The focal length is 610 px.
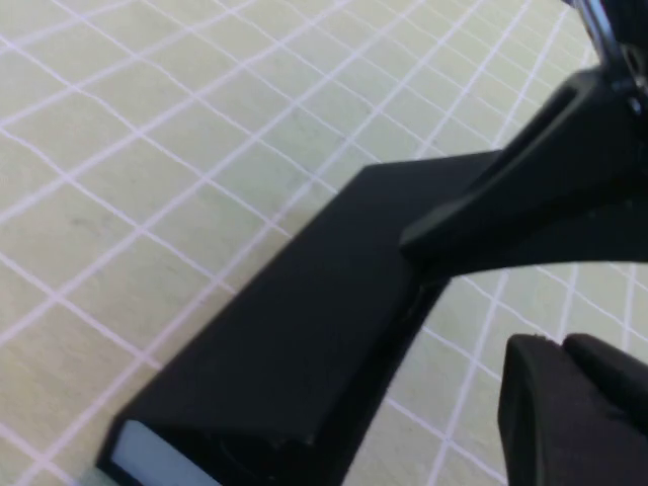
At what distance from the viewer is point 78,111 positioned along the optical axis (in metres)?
0.290

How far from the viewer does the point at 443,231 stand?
174mm

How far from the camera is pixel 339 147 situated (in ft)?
1.156

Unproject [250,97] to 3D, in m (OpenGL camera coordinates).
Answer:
(-0.040, 0.088, -0.349)

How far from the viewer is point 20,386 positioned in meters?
0.201

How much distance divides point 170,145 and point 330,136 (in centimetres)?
9.8

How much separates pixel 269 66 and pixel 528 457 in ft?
1.059

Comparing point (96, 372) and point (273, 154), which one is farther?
point (273, 154)

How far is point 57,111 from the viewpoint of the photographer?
28.5cm

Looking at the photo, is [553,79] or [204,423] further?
[553,79]

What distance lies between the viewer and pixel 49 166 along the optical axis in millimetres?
262

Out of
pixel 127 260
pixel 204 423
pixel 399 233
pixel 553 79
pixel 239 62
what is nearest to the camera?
pixel 204 423

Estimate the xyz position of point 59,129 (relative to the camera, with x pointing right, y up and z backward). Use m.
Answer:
(-0.118, 0.055, -0.278)

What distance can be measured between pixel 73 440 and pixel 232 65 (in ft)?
0.784

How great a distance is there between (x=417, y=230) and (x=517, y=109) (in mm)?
324

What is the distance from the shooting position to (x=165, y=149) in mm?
297

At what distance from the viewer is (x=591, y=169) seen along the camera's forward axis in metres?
0.151

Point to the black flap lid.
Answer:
(304,324)
